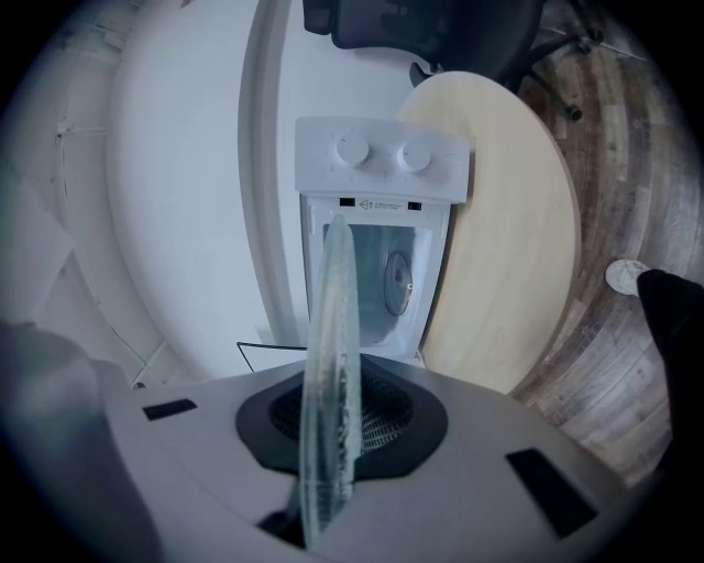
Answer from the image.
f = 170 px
Weighing the spot at 248,282 against the spot at 496,273 for camera distance, the nearer is the spot at 496,273.
Measured from the camera, the spot at 464,326 is 23.6 cm away.
Seen from the camera, the spot at 477,309 lies at a depth of 21.0 cm.
Looking through the camera, the spot at 319,234 is about 24.2 cm away.
The vector from the spot at 248,282 to the spot at 496,273 has a length of 117.9 cm.
